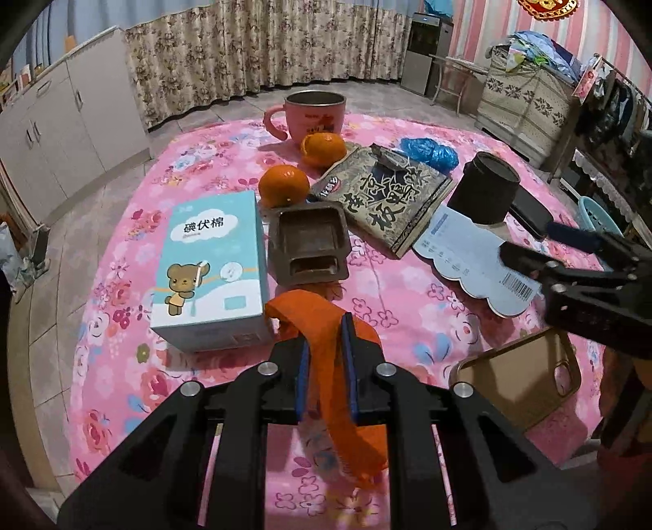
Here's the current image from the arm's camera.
How far from the spot at [346, 318] is the spot at [322, 326]? -> 1.1 cm.
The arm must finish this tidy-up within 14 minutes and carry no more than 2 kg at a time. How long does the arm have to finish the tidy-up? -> 14 minutes
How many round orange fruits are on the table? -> There are two round orange fruits.
Calculate the distance from the spot at [347, 161] to the spot at [373, 70]. -> 284.8 cm.
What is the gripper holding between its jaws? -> An orange piece of cloth-like material is between the gripper's jaws.
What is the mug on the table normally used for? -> Drinking hot beverages
Need depth of the spot at [346, 318] from the camera. -> 10.8 cm.
The spot at [322, 326] — depth? -> 10.7 cm.
